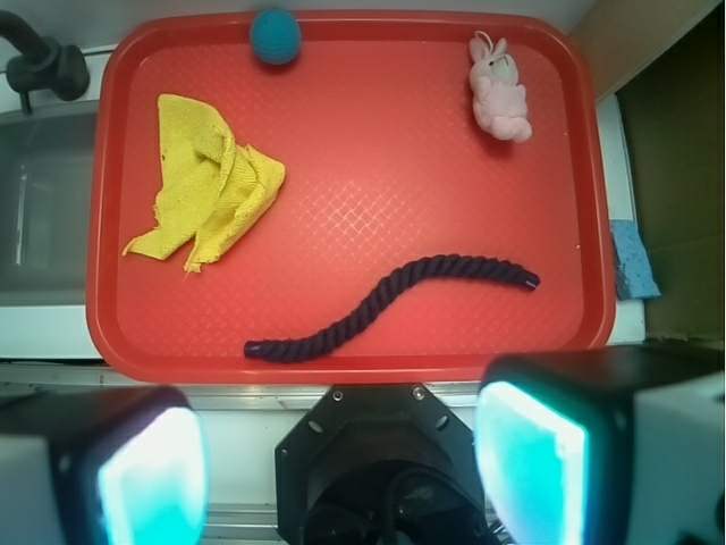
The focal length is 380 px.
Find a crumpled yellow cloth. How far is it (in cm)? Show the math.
Location: (204, 192)
Edge pixels: (189, 273), (225, 122)
Size in the image = √((225 − 189)² + (273 − 122)²) = 155 px
Real size ≈ 11.5 cm
Distance = focal length × real size ÷ size in the image = 380 × 11.5 ÷ 155 = 28.2 cm
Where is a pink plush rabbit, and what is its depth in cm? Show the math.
Location: (500, 92)
Edge pixels: (472, 91), (520, 83)
Size in the image = √((520 − 472)² + (91 − 83)²) = 49 px
Real size ≈ 3.7 cm
Distance = focal length × real size ÷ size in the image = 380 × 3.7 ÷ 49 = 28.7 cm
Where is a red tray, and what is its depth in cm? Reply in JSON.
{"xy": [340, 367], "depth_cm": 27.2}
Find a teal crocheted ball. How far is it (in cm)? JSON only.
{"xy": [276, 34], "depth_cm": 27.7}
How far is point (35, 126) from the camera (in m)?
0.299
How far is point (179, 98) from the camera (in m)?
0.274
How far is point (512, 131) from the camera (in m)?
0.269
